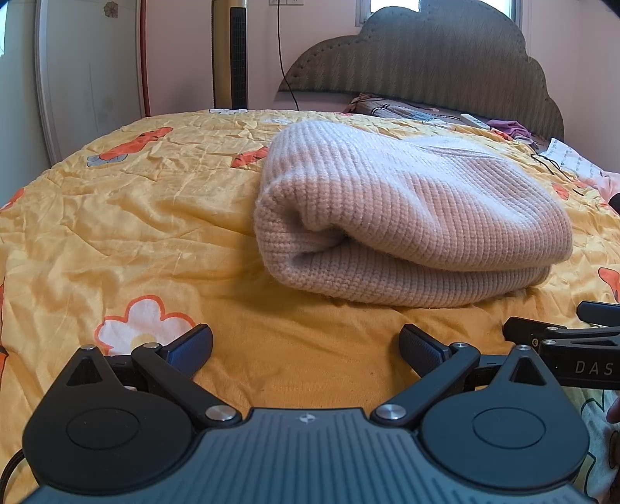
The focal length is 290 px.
[INFO] the surface at (490, 290) vs the surface at (433, 44) farther: The surface at (433, 44).
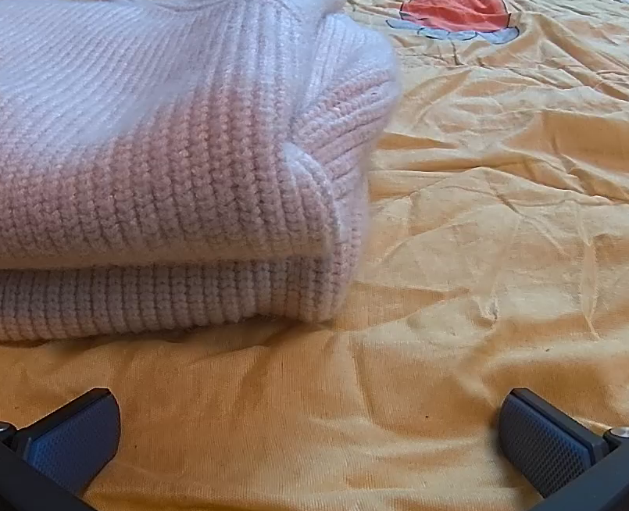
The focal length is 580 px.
[INFO] the surface at (373, 53) vs the surface at (332, 230) farther: The surface at (373, 53).
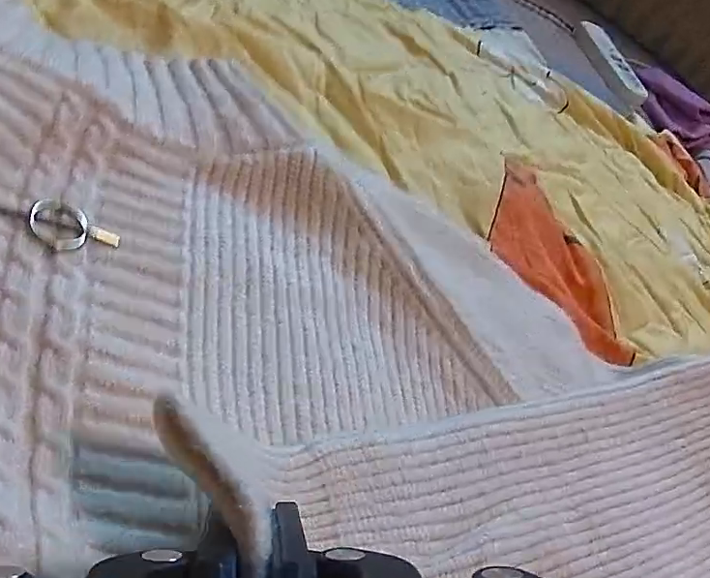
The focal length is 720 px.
[INFO] the surface at (590, 251) vs the surface at (215, 343) farther: The surface at (590, 251).
